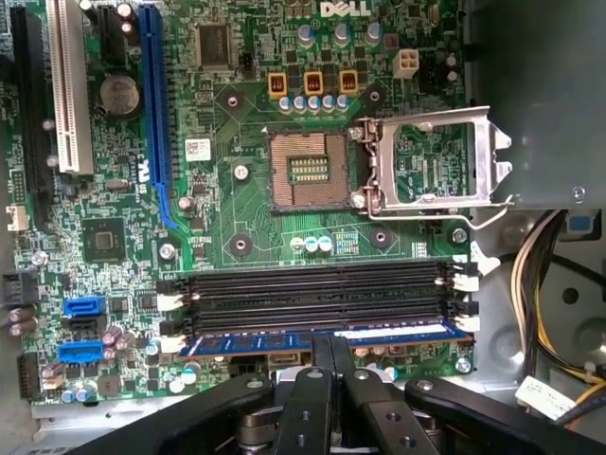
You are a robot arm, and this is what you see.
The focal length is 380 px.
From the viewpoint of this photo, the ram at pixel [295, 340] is 18.1 cm away.
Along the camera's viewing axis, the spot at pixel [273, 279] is 19.6 cm out.
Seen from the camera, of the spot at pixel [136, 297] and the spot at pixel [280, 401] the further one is the spot at pixel [136, 297].
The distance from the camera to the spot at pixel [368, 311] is 19.8 cm.
